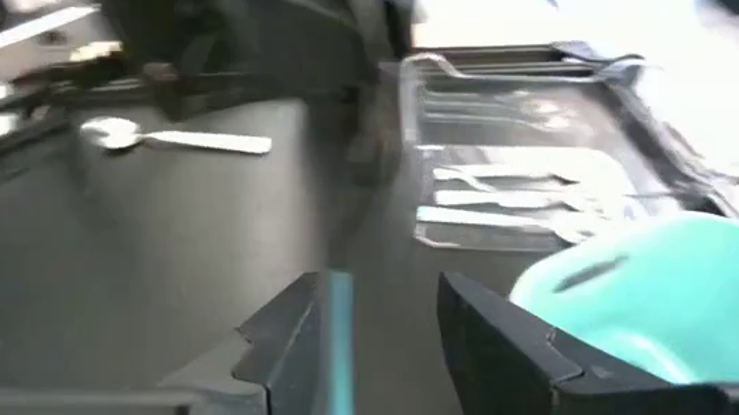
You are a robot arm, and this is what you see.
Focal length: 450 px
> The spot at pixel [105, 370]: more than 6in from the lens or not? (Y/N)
Y
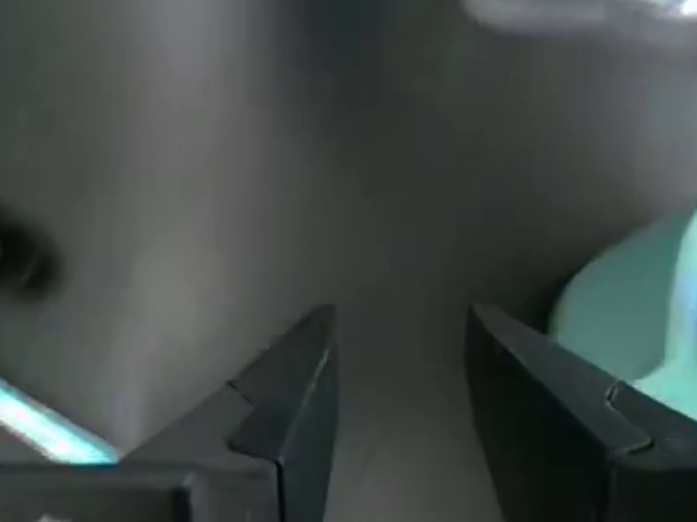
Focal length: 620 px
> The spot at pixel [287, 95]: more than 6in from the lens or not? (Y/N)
Y
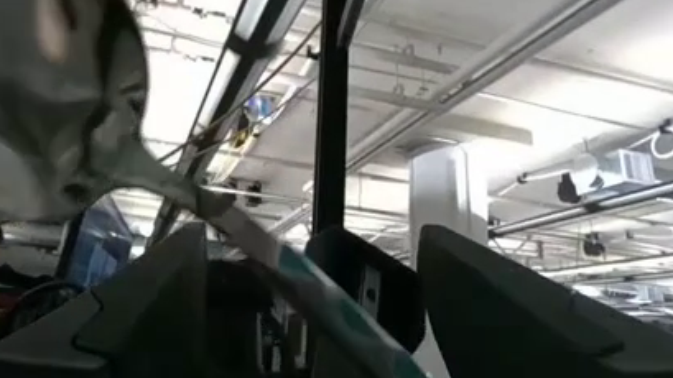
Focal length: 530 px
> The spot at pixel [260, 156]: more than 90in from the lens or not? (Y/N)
Y
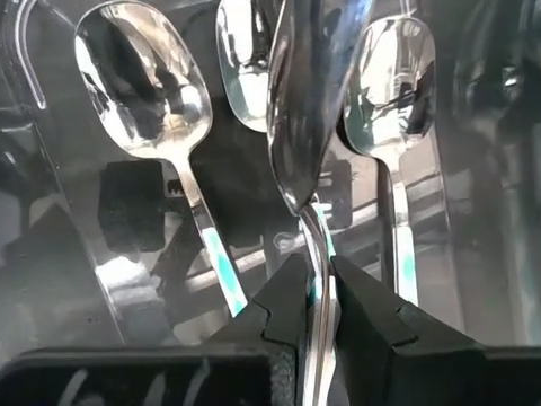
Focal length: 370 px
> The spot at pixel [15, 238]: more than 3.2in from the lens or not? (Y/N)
Y
